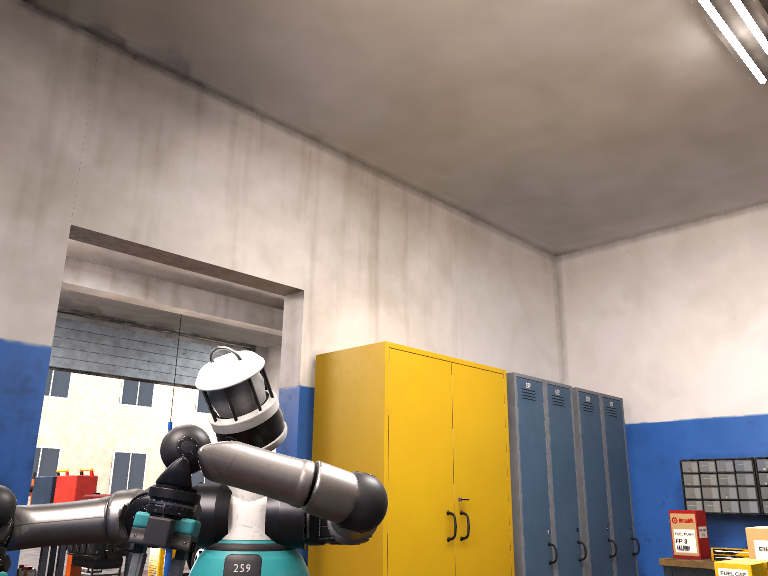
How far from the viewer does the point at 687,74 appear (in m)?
2.938

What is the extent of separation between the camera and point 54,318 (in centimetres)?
240.2

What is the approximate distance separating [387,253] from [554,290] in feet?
5.828

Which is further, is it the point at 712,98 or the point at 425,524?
the point at 712,98

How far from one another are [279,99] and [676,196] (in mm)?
2435

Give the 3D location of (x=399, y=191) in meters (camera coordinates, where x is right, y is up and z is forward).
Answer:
(0.089, 0.551, 3.941)

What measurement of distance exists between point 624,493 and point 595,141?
2.162 m

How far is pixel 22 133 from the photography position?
8.031 ft

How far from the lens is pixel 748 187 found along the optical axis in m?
3.979

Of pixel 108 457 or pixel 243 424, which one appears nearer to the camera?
pixel 243 424

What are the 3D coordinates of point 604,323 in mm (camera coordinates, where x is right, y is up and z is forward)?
(1517, -244, 4746)

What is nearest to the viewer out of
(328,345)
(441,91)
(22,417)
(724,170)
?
(22,417)

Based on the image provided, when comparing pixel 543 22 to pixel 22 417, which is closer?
pixel 22 417

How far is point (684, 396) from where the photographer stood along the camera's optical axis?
4266mm

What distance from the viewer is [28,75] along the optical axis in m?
2.505

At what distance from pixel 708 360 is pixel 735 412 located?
13.49 inches

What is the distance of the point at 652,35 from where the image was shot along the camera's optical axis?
2.696 metres

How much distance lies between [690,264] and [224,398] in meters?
3.893

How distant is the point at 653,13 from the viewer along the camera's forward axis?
8.447ft

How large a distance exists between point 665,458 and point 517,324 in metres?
1.219

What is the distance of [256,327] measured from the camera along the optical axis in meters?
10.920

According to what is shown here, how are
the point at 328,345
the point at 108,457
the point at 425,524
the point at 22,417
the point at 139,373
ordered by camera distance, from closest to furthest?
1. the point at 22,417
2. the point at 425,524
3. the point at 328,345
4. the point at 139,373
5. the point at 108,457

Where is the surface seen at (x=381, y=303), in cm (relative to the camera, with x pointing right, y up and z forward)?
(-1.3, -8.2, 364.3)
